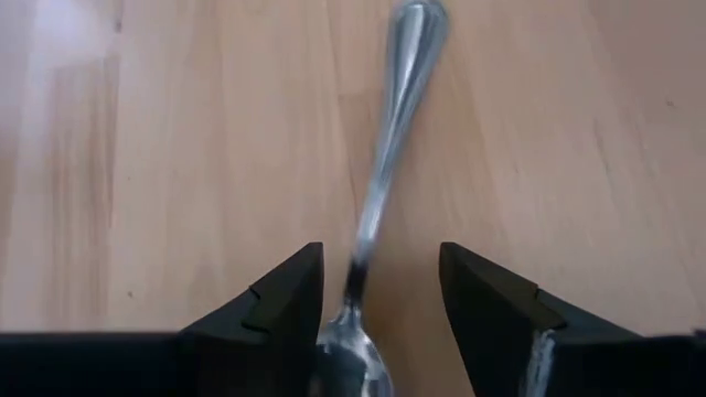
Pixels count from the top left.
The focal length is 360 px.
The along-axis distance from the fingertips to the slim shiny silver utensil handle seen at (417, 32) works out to 0.05 meters.
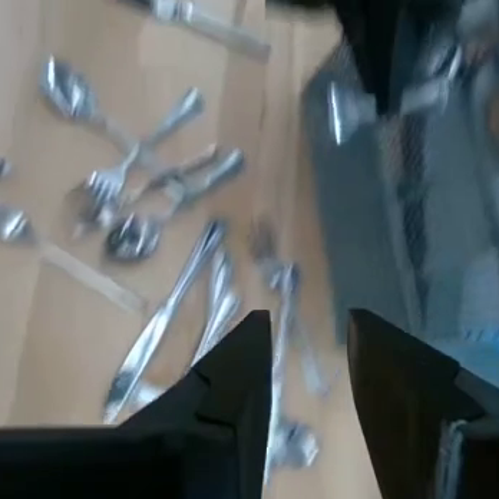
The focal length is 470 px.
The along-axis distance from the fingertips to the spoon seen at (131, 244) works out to 0.31 meters.
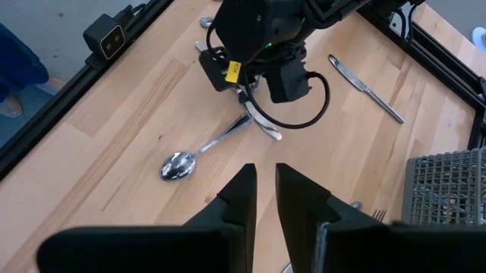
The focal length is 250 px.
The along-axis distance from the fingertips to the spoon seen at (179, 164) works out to 0.23 meters.
